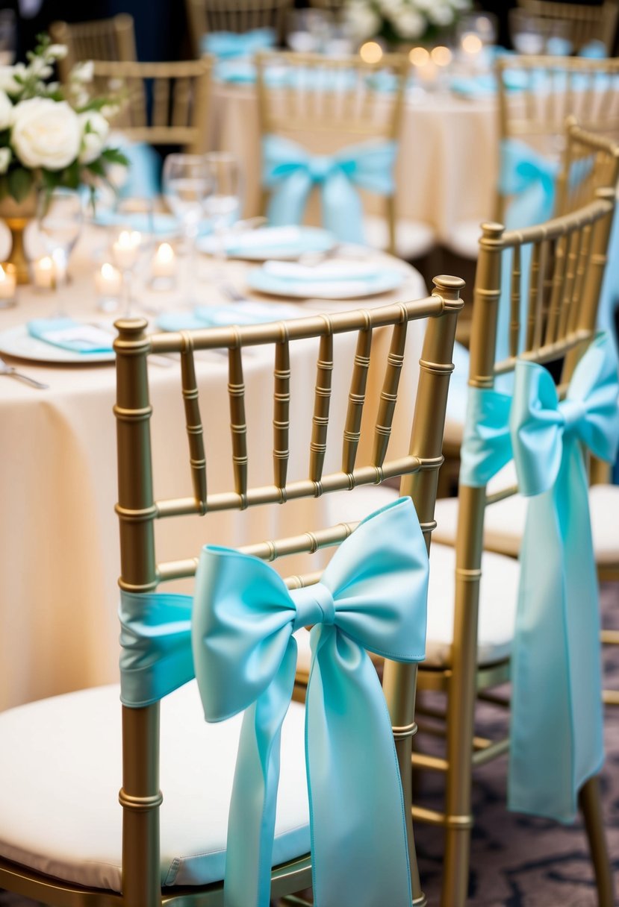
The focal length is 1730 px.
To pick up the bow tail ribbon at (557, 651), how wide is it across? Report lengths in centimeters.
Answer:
Probably around 11.7 centimeters.
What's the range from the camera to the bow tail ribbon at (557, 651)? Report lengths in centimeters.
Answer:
Looks like 235.1 centimeters.
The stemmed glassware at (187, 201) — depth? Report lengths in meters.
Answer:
2.745 meters or so.
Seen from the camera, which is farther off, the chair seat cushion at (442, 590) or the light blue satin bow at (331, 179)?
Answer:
Probably the light blue satin bow.
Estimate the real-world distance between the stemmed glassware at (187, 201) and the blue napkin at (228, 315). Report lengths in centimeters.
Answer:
I'd say 36.9 centimeters.
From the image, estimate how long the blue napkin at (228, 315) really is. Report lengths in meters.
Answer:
Roughly 0.205 meters at its longest.
